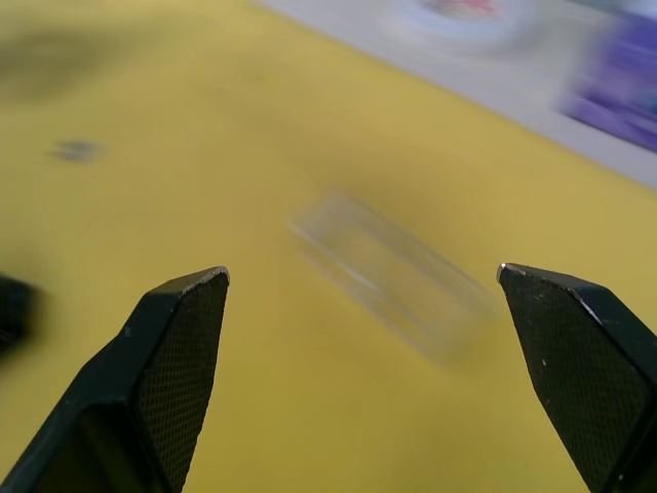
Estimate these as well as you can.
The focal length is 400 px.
| closer: pixel <562, 404> or pixel <117, 397> | pixel <117, 397> |
| closest between pixel <21, 309> and pixel <595, 461> | pixel <595, 461> |
| range to pixel <146, 432> | 5.9 centimeters |
| depth reading for pixel <143, 361> | 6.0 centimeters |
| lens-to-pixel <593, 451> distance | 6.7 centimeters |
